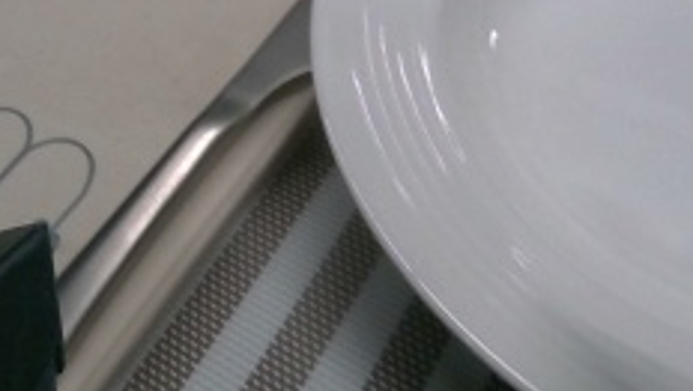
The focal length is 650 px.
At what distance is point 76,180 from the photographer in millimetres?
163

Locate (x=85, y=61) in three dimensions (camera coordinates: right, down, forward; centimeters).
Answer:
(-7.5, -3.8, 18.2)

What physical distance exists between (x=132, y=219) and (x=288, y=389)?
0.056 metres

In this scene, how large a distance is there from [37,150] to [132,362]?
65 millimetres

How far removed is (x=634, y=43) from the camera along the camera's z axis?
0.589 ft

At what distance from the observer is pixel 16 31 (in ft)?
0.615

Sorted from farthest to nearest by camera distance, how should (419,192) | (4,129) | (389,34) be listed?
(4,129), (389,34), (419,192)

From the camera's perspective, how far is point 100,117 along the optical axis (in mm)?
173

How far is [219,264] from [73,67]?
0.250ft

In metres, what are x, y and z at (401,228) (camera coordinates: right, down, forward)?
(0.010, 0.006, 0.123)

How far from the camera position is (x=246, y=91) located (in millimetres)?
172

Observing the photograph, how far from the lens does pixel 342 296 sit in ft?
0.494

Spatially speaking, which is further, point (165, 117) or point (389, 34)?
point (165, 117)

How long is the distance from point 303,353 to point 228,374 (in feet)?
0.056

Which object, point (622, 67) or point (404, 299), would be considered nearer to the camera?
point (404, 299)

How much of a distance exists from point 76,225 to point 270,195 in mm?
49

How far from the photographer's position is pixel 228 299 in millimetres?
150

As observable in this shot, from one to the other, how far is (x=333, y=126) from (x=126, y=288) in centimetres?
6.2

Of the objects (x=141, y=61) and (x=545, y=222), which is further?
(x=141, y=61)

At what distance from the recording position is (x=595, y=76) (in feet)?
0.572

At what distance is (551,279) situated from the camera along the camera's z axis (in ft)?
0.403

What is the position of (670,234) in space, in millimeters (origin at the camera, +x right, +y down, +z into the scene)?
(76, 9, 155)

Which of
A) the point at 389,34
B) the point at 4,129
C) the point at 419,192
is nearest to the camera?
the point at 419,192
